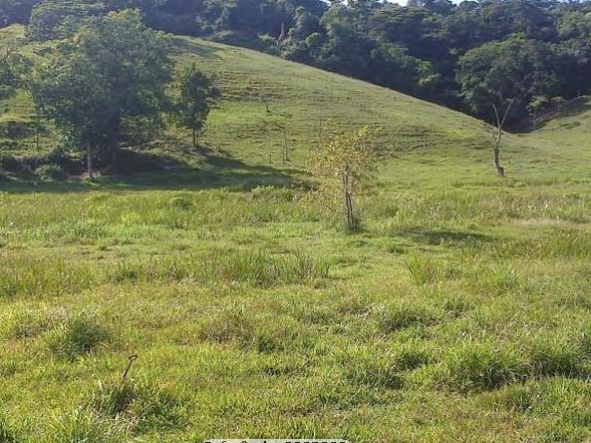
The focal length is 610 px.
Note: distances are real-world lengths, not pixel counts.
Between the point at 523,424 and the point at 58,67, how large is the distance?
39.3 meters

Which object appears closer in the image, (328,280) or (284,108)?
(328,280)

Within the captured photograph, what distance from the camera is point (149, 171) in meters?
39.6

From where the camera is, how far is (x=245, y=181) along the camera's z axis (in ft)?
108

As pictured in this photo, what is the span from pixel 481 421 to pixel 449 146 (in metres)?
46.4

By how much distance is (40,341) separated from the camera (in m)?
7.47

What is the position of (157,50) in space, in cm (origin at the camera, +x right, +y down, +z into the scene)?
(-988, -1220, 4312)

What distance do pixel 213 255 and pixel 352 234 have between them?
5500mm

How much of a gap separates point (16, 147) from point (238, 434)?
40800 mm

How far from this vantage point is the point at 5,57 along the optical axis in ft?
132

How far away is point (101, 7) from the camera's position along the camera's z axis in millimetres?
75132

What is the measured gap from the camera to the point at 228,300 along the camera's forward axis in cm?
965

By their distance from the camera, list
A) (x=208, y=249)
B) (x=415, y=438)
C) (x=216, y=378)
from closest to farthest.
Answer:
1. (x=415, y=438)
2. (x=216, y=378)
3. (x=208, y=249)

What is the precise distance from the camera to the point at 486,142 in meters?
51.4

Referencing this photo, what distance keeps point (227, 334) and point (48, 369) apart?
2.22m

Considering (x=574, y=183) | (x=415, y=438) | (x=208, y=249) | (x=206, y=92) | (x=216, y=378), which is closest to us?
(x=415, y=438)

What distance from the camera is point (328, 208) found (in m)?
19.4

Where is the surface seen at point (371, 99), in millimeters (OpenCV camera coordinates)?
(8314, -13316, 66766)

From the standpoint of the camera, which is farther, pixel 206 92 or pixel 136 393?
pixel 206 92

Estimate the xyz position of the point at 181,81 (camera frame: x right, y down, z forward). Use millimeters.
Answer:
(-8559, -10471, 45308)

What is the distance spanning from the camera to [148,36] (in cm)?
4333

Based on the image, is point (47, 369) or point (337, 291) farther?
point (337, 291)

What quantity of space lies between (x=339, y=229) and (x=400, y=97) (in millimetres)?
56821
